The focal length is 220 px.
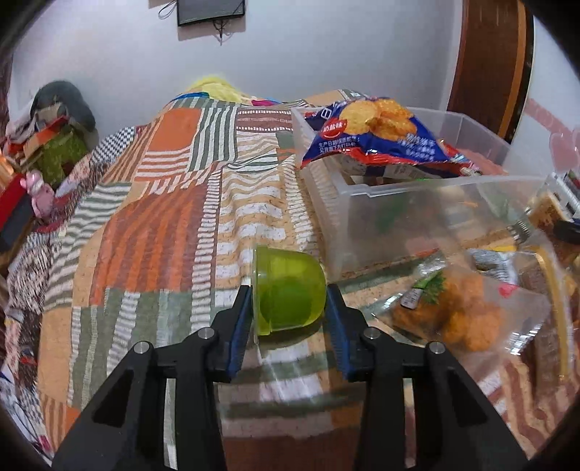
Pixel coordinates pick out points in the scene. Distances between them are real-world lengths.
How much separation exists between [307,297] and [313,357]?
4.3 cm

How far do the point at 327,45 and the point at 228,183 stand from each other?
1.504 meters

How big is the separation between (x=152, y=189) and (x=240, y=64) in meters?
1.210

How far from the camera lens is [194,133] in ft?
1.487

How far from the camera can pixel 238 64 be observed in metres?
1.060

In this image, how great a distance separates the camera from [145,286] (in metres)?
0.161

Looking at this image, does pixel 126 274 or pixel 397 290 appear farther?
pixel 126 274

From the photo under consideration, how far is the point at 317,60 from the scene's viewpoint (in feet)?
3.800

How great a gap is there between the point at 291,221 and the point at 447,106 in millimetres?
2365

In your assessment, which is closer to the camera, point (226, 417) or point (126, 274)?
point (226, 417)

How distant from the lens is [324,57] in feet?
3.763

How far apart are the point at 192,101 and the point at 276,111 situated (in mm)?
272

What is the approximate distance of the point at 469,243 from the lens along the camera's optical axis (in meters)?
0.154

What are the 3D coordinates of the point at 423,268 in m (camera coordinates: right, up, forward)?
(0.101, -0.025, 0.146)

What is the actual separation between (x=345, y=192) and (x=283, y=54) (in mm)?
1501

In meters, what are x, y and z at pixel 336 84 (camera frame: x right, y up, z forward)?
(0.335, 1.092, 1.316)

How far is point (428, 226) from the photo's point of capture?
0.423 feet

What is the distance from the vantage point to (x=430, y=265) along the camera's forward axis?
0.147 metres

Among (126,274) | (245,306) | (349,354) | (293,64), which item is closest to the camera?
(349,354)

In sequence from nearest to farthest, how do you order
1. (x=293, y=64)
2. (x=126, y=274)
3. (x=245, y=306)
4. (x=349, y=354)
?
1. (x=349, y=354)
2. (x=245, y=306)
3. (x=126, y=274)
4. (x=293, y=64)

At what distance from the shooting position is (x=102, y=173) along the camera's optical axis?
59.9cm

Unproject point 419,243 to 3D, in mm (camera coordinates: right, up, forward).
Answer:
(94, -6, 143)

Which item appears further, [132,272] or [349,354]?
[132,272]
